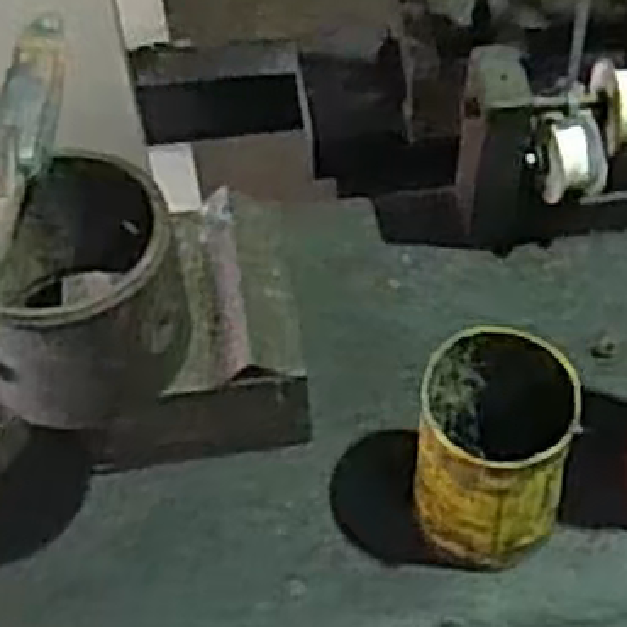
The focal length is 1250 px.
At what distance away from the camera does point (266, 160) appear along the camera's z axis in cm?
136.4

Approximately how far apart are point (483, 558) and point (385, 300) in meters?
0.186

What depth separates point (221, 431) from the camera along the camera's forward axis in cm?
64.5

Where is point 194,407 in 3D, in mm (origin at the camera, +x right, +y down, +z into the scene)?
(-59, 46, 634)

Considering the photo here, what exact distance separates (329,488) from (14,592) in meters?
0.167

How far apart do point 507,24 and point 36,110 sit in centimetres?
60.9

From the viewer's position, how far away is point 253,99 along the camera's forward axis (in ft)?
4.331

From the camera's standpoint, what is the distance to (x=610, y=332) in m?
0.732

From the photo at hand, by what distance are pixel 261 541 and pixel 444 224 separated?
22.6 cm

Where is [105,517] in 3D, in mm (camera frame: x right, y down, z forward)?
(-106, 105, 665)

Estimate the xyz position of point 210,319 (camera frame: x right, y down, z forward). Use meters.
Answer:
(-0.053, 0.003, 0.658)

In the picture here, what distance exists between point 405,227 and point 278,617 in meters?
0.251

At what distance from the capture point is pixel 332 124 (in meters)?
1.066

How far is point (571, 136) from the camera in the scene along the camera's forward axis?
0.692m

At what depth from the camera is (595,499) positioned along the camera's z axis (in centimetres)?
67.1

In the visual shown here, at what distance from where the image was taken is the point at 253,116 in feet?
4.374

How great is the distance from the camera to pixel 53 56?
52.3 centimetres

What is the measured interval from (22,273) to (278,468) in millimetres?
196
